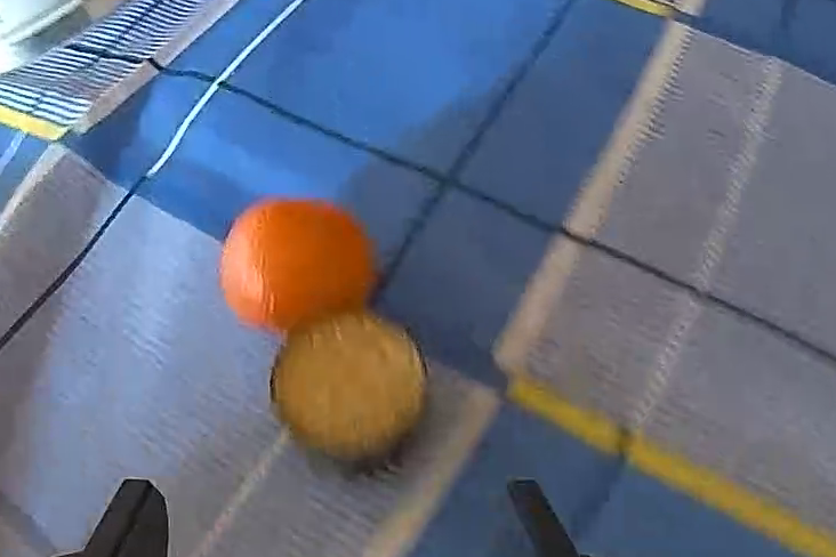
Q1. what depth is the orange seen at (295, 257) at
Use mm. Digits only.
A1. 169

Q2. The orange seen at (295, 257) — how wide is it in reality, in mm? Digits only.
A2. 39

